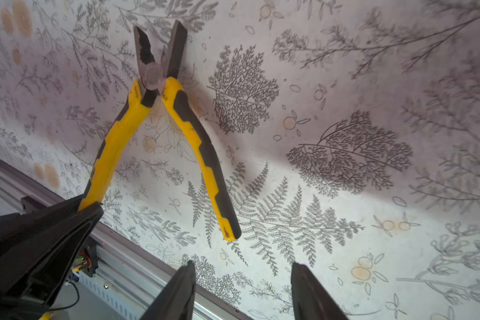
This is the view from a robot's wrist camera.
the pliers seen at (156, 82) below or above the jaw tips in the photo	above
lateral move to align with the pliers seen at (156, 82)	left 2.7 inches
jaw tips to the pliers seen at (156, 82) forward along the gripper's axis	4.1 inches
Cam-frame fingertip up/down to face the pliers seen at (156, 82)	up
